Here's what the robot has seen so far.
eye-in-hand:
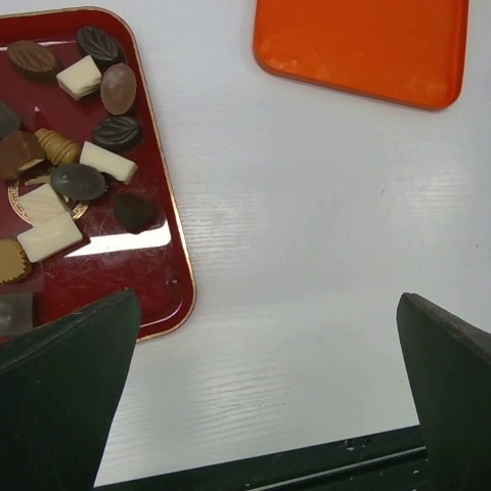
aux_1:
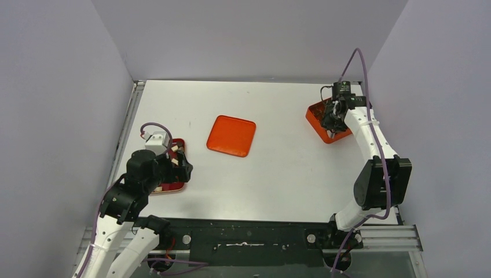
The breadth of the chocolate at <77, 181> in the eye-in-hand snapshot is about 3.6 centimetres.
